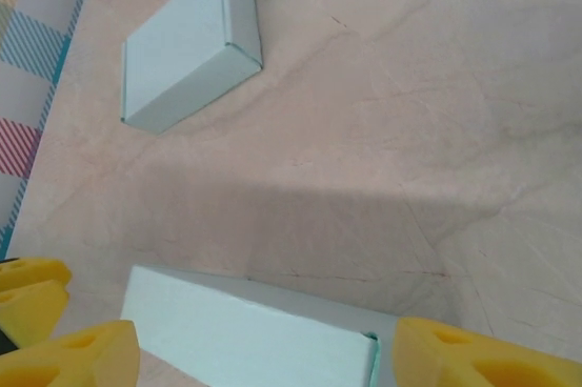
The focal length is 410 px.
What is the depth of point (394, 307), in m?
0.237
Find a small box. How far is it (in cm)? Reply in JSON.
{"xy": [195, 51], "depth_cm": 35.4}
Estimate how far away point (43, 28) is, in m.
0.700
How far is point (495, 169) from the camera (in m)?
0.219
